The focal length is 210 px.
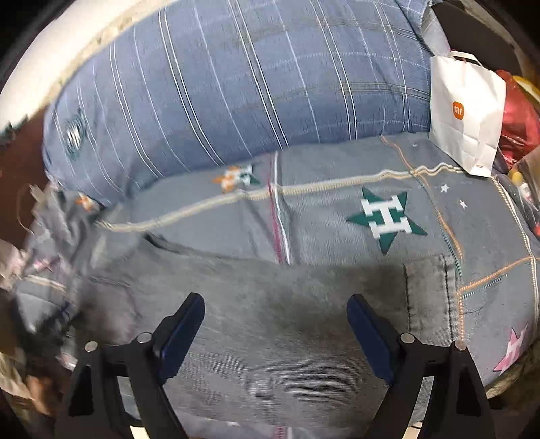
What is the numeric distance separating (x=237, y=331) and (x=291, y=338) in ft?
0.202

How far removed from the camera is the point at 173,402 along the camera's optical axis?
7.06 inches

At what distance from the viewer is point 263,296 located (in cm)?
22.9

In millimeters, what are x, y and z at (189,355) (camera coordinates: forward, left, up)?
(212, 104, -146)

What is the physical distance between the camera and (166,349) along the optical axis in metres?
0.064

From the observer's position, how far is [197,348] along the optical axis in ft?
0.706

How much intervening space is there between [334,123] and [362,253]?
13.89 inches

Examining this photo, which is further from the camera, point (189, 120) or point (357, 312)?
point (189, 120)

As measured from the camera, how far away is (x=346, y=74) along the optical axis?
33.7cm

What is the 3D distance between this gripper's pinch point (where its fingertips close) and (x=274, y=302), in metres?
0.100

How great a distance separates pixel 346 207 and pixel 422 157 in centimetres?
19.6

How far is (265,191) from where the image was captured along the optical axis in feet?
1.016

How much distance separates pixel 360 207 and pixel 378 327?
209mm

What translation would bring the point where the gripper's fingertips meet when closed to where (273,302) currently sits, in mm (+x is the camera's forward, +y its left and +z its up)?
(94, 1, -36)

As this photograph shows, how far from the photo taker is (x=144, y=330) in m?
0.237

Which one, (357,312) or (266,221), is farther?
(266,221)

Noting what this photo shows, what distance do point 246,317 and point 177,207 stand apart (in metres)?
0.248

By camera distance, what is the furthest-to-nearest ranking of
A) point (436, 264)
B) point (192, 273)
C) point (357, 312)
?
point (192, 273) > point (436, 264) > point (357, 312)

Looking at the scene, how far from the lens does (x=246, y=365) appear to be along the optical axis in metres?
0.194

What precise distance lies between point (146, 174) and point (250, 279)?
48.1 centimetres

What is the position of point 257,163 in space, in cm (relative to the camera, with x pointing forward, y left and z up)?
(36.2, 2.9, 13.3)

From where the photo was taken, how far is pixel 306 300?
216mm

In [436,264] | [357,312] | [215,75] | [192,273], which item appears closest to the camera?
[357,312]

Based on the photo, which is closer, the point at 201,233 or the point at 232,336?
the point at 232,336

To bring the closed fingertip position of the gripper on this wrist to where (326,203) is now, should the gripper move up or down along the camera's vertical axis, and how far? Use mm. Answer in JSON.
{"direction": "up", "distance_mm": 82}

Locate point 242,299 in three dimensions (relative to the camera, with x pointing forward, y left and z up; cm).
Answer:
(23.3, 3.5, -7.3)

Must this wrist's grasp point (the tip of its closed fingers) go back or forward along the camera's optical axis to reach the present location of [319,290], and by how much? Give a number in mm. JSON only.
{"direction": "forward", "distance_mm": 89}
